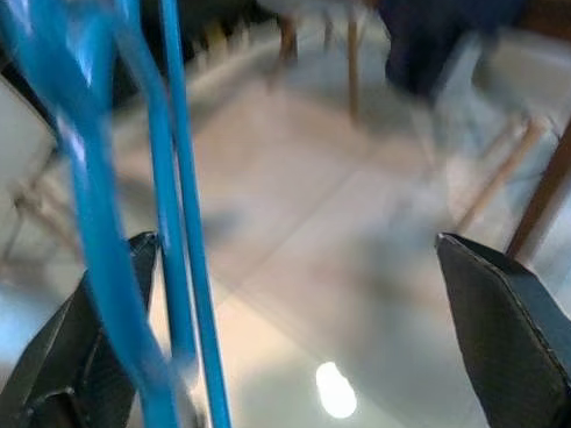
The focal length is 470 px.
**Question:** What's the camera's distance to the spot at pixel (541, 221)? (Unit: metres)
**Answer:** Maybe 0.756 m.

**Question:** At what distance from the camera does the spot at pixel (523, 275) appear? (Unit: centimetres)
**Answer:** 8.9 cm.

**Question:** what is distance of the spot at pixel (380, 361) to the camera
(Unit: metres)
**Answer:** The camera is 0.942 m from the spot at pixel (380, 361).

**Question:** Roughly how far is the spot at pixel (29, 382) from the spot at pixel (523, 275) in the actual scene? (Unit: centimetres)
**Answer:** Close to 8.4 cm.

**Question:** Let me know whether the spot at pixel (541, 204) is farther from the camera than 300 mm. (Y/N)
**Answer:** Y.

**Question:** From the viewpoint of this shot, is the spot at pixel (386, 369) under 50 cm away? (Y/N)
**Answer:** N.

